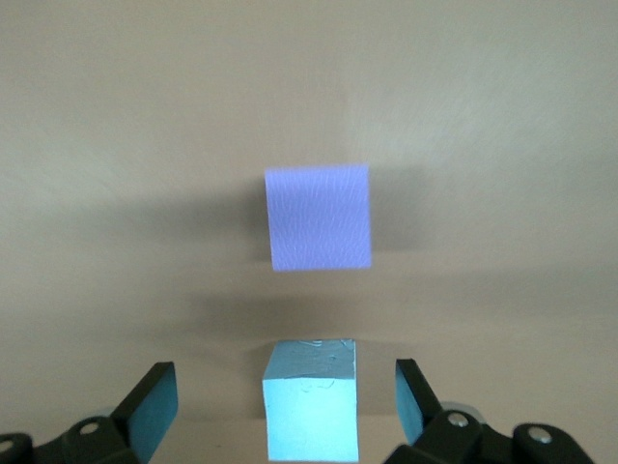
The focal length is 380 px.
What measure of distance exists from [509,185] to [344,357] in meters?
0.17

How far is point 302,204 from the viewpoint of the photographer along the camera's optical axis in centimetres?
21.9

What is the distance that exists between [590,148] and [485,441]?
24.2 centimetres

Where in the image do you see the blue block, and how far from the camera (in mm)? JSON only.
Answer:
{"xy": [311, 400], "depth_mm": 232}

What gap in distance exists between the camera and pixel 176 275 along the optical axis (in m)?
0.30

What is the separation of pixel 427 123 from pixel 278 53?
116 mm

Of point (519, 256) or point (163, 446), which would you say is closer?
point (519, 256)

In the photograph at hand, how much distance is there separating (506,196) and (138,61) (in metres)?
0.28

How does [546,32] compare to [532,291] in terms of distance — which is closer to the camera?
[546,32]

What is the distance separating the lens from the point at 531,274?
0.27m

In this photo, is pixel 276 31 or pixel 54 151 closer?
pixel 276 31

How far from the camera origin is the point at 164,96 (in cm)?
27.4

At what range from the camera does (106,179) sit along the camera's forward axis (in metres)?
0.29

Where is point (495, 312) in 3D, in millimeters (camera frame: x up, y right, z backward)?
(-60, 139, -280)

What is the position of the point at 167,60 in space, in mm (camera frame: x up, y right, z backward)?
(126, -105, -270)

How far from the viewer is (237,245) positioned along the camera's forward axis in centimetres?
28.8

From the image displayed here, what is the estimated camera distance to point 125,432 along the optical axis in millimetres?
112

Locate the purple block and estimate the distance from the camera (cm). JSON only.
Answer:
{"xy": [319, 217], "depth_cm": 22.0}

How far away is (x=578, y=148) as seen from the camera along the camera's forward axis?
0.839 ft
